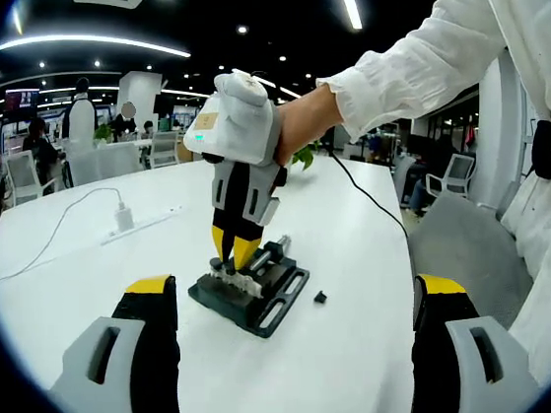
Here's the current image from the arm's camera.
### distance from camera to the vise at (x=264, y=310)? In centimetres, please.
about 25.3 cm

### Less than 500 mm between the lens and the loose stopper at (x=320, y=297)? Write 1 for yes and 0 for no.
1

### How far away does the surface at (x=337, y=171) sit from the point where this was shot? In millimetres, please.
about 1301 mm

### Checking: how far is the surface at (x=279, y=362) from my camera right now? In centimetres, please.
about 18.5 cm

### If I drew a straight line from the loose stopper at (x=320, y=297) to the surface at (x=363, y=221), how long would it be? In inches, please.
about 14.0 in

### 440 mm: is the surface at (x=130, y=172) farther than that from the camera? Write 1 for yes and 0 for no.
1

